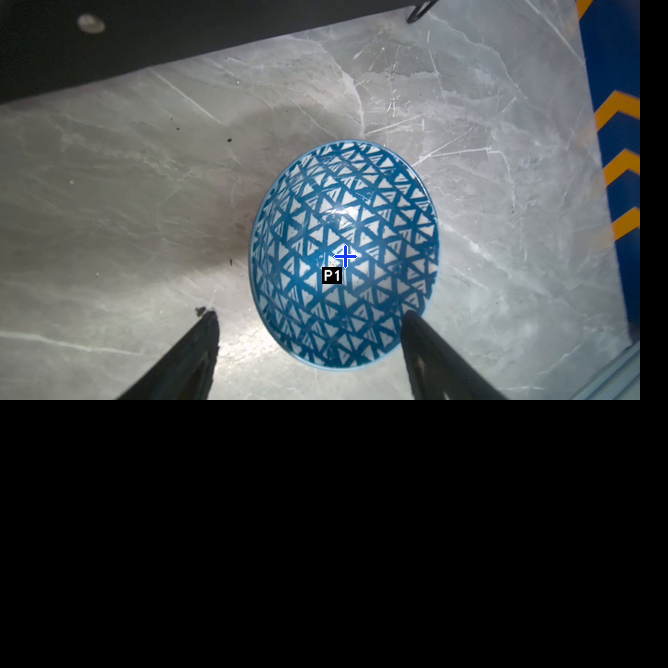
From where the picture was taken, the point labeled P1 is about 173mm away.
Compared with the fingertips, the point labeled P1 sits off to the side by 27mm right.
